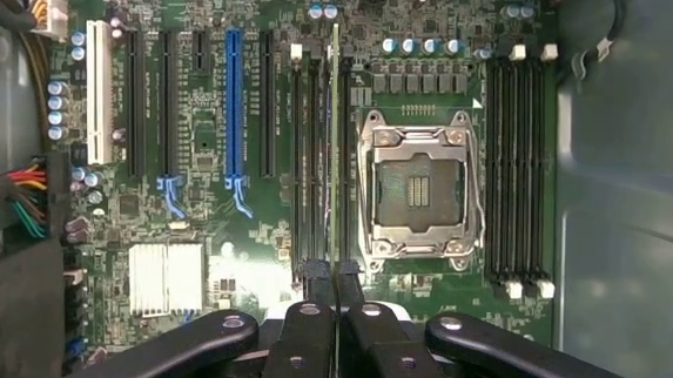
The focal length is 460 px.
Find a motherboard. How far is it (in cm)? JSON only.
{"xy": [258, 121], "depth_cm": 29.3}
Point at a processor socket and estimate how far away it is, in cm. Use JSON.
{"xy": [421, 209], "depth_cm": 29.6}
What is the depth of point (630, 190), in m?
0.242
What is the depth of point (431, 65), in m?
0.297
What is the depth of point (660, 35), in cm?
21.9
